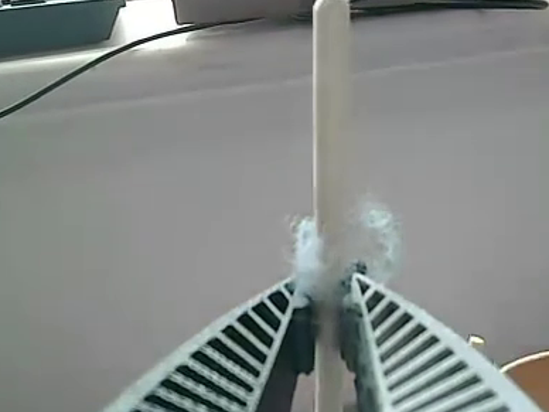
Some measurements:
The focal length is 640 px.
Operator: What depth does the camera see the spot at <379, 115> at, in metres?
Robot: 0.352 m
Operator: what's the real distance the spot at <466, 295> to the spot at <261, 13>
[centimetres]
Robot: 23.6 cm
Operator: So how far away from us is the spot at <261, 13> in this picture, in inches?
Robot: 12.4 in
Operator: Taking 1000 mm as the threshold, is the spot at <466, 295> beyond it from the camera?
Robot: no
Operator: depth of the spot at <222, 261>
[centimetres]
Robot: 38.6 cm
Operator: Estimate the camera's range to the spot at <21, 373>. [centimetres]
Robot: 40.0 cm
